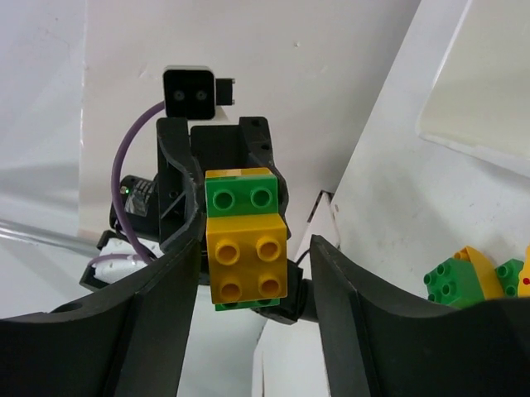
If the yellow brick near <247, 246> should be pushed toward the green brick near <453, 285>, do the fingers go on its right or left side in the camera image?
Left.
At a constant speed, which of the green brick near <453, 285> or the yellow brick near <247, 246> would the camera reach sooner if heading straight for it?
The yellow brick.
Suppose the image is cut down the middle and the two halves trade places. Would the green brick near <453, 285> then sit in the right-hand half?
No.
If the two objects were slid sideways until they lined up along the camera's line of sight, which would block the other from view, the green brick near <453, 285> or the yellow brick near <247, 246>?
The yellow brick.
